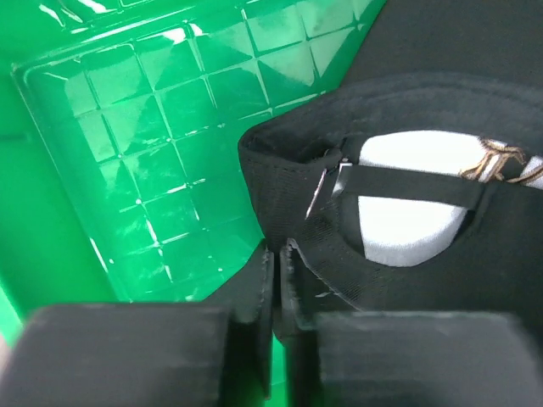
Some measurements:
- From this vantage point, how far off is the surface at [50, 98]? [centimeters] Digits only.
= 16.1
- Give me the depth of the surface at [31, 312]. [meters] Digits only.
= 0.128
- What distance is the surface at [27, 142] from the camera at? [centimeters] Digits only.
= 15.4
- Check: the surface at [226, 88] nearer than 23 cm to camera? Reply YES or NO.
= YES
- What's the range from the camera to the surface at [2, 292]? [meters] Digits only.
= 0.122
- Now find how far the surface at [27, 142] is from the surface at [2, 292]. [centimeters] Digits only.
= 7.1
